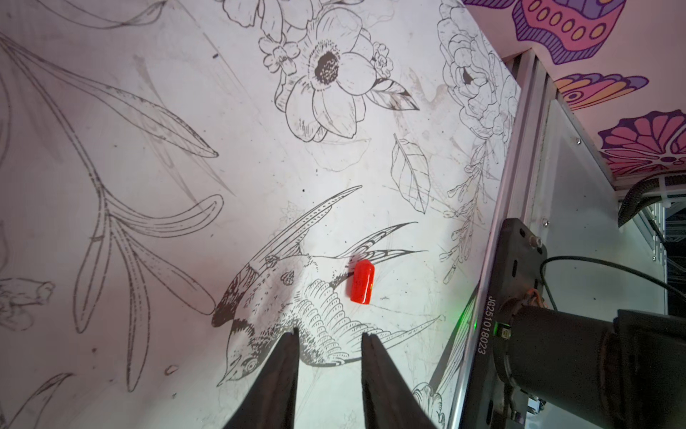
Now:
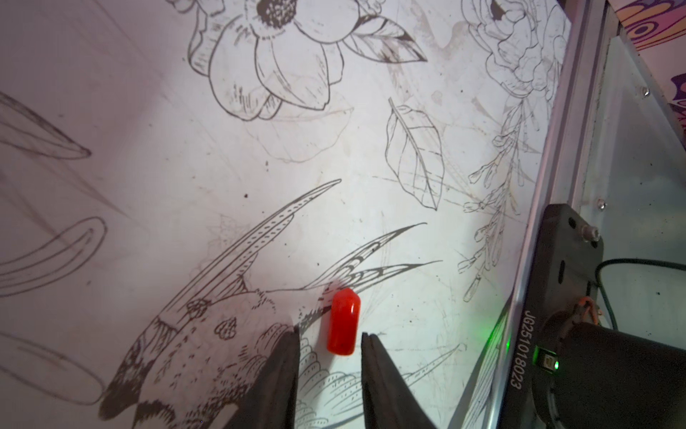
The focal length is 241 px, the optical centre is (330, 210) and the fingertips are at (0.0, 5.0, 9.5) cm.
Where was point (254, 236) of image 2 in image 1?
[307, 217]
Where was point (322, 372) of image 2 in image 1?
[346, 319]
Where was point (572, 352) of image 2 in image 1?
[522, 325]
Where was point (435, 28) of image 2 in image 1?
[425, 88]
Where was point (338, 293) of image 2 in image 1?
[358, 264]
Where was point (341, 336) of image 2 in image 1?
[360, 293]
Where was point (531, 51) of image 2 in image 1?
[492, 106]
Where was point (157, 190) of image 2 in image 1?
[252, 181]
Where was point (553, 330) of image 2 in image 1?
[507, 309]
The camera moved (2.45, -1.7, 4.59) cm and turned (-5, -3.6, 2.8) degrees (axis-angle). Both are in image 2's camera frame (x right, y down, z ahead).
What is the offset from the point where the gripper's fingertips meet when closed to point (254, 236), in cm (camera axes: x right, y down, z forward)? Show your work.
Same point in image 1: (307, 217)
Lens distortion: small
With the camera's turn undone = (307, 217) rotated by (5, 3.6, -2.8) degrees = (322, 197)
Disparity in x = 322 - 254 = 68 px
Pixels from centre = 322 - 330 = -8 px
Depth = (focal length * move right - pixels from centre * move ahead) / disparity = (241 * 2.45 - (-8) * 4.59) / 68 = (590.45 - (-36.72)) / 68 = 627.17 / 68 = 9.2 cm
Right of the camera = (x - centre x) * depth / focal length = (254 - 330) * 9.2 / 241 = -2.9 cm
Down from the camera = (y - centre y) * depth / focal length = (236 - 210) * 9.2 / 241 = 1.0 cm
Offset = (right, down, depth) - fingertips = (-2.9, 1.0, 9.2) - (0.0, 5.0, 9.5) = (-2.9, -4.0, -0.3) cm
Would closing now pinch that exact spot? no
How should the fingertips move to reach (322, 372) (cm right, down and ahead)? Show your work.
Same point in image 1: (346, 319)
Lens distortion: small
With the camera's turn undone = (346, 319) rotated by (5, 3.6, -2.8) degrees = (365, 294)
Disparity in y = 294 - 372 = -78 px
Pixels from centre = 294 - 210 = 84 px
Depth = (focal length * move down - pixels from centre * move ahead) / disparity = (241 * (-1.7) - 84 * 4.59) / (-78) = (-409.7 - 385.56) / (-78) = -795.26 / (-78) = 10.2 cm
Right of the camera ~ -0.3 cm
Down from the camera ~ 6.4 cm
Offset = (right, down, depth) - fingertips = (-0.3, 6.4, 10.2) - (0.0, 5.0, 9.5) = (-0.3, 1.4, 0.7) cm
Would closing now pinch that exact spot? maybe
